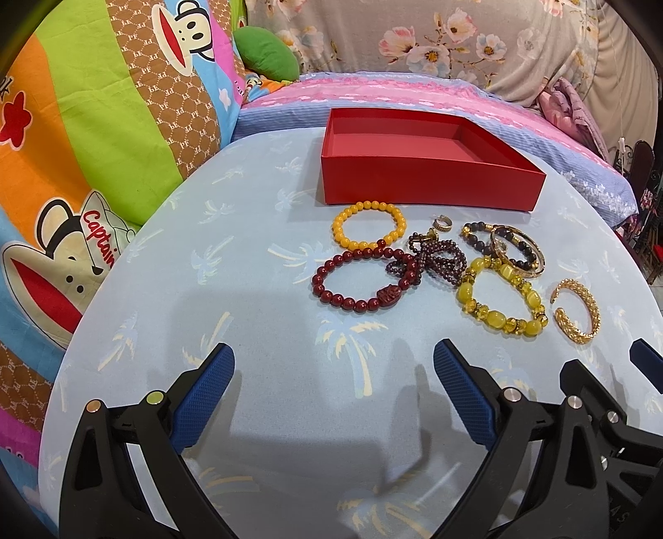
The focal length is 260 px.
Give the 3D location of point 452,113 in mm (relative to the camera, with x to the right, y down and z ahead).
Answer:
(259, -335, 428)

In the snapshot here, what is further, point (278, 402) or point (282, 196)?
point (282, 196)

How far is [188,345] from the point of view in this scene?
0.14 m

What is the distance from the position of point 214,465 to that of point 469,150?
18.88 inches

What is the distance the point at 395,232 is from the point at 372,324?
0.266 feet

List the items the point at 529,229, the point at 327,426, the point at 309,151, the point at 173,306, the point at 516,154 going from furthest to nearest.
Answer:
the point at 309,151 > the point at 516,154 > the point at 529,229 > the point at 173,306 > the point at 327,426

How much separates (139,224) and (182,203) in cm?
8.1

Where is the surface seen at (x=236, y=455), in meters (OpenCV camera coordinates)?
(-0.047, 0.093, 0.096)

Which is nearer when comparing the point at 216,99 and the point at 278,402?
the point at 278,402

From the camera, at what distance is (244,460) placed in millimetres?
94

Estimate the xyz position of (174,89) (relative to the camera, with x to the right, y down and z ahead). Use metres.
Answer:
(-0.249, -0.285, 0.270)

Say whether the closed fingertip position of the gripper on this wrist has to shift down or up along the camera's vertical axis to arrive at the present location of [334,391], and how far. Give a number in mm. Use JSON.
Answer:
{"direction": "down", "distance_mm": 28}

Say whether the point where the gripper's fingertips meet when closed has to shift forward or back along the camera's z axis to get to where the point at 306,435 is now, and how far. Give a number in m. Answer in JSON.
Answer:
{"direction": "back", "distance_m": 0.026}

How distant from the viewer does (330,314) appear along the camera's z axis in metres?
0.15

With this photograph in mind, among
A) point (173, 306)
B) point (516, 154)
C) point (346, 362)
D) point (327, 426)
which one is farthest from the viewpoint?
point (516, 154)

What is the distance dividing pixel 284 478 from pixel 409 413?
0.07m

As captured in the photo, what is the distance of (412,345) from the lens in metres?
0.14

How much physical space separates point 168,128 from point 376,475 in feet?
1.47

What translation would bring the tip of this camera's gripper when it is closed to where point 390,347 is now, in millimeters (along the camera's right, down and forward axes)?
(34, 9, 6)

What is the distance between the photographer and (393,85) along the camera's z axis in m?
0.73

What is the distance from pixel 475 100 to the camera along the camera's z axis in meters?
0.68

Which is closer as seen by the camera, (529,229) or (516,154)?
(529,229)

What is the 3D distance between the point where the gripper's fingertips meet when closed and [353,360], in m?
0.02

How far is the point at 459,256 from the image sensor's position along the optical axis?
0.567 ft

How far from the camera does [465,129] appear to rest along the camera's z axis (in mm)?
348

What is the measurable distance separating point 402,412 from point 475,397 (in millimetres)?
52

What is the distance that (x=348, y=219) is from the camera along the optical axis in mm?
218
